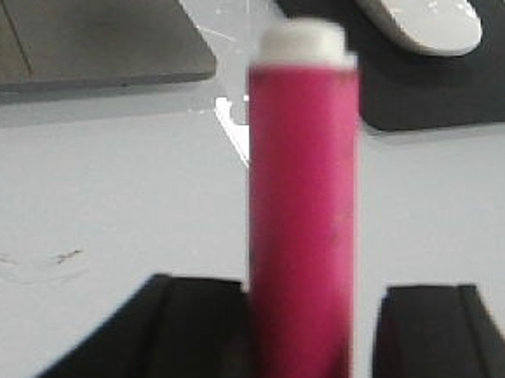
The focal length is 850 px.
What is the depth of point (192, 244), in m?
0.315
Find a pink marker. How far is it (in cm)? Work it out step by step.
Location: (303, 72)
Endpoints: (251, 309), (350, 309)
Size in pixels = 350 - 251 = 99 px
Physical size ≈ 1.2 cm
Depth = focal length * physical size / size in pixels = 850 * 1.2 / 99 = 10.3 cm
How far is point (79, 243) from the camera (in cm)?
30.2
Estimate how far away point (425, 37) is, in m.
0.453
